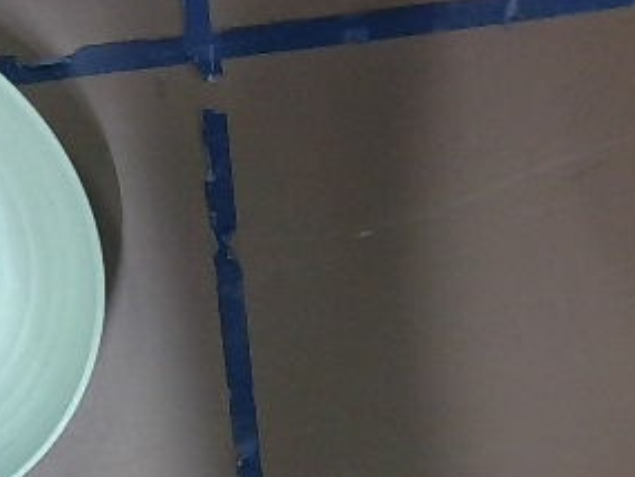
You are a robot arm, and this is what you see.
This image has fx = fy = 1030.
- How far back is the spot at pixel (567, 188) relative to the spot at pixel (14, 125), as seen by the camera? Tell me briefly.
- About 5.7cm further away.
- Can you tell how far the spot at pixel (170, 308) is from the camera? Tell me briefly.
- Roughly 38.1cm from the viewpoint.
- What's the camera's distance to the spot at pixel (159, 308)? Answer in a sentence.
- It's 38.0cm away.
